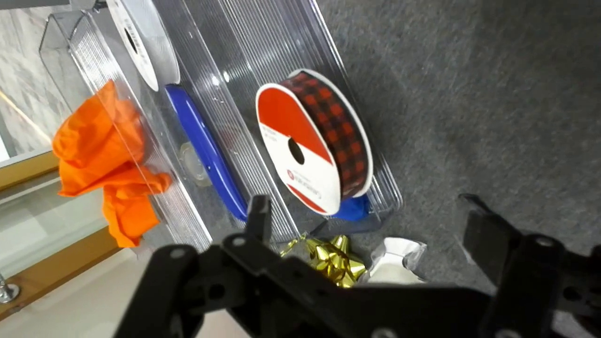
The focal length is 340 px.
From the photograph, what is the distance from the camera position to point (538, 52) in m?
0.17

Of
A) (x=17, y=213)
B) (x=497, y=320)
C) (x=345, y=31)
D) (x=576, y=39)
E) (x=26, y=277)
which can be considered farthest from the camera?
(x=17, y=213)

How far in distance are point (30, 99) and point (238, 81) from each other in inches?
126.26

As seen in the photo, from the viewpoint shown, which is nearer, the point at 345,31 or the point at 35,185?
the point at 345,31

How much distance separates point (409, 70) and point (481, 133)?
56mm

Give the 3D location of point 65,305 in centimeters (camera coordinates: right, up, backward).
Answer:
(-116.7, -67.2, -171.5)

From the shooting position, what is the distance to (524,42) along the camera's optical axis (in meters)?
0.17

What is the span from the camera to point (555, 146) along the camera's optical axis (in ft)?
0.59

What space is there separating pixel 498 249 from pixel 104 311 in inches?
79.15

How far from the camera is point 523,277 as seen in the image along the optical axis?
0.299 ft

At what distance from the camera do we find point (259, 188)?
32.0 cm

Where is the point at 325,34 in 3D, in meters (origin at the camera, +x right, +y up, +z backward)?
(0.017, 0.093, -0.236)

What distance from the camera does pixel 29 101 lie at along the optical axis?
108.16 inches

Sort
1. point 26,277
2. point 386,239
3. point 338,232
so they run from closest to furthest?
point 386,239
point 338,232
point 26,277

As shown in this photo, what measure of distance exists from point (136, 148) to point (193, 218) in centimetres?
8.5

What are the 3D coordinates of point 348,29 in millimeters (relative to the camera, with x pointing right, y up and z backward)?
(32, 92, -224)

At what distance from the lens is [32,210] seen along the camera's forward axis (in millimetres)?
2239

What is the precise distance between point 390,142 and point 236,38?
0.15 metres

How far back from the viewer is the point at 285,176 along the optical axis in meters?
0.27

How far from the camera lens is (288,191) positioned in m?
0.31

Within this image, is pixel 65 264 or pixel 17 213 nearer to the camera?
pixel 65 264

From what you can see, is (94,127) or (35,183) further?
(35,183)

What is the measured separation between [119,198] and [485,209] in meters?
0.32
